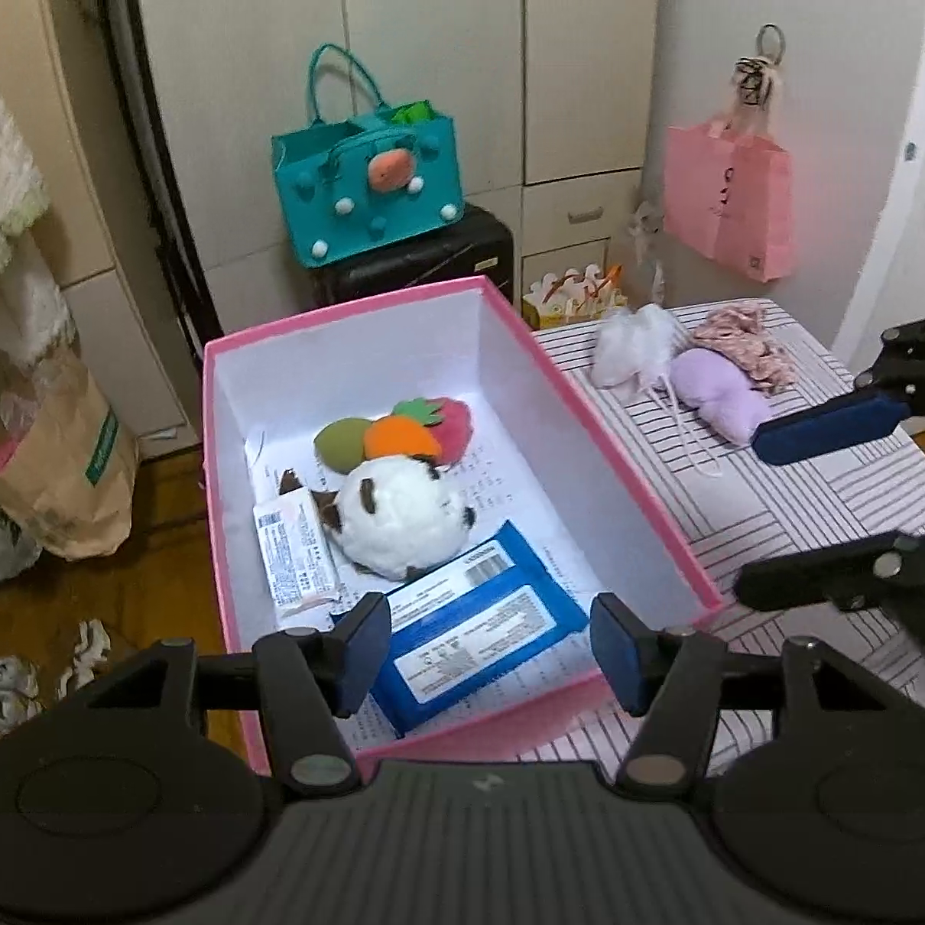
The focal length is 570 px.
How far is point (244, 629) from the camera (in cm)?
23.6
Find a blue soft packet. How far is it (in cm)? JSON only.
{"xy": [485, 612], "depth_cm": 31.8}
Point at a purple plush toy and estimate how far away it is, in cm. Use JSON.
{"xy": [709, 384], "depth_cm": 43.6}
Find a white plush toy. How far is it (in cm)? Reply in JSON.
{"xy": [395, 519], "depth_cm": 30.8}
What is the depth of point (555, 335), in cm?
52.2
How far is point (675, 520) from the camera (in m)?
0.385
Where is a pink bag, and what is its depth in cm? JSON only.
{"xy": [727, 180], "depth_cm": 92.6}
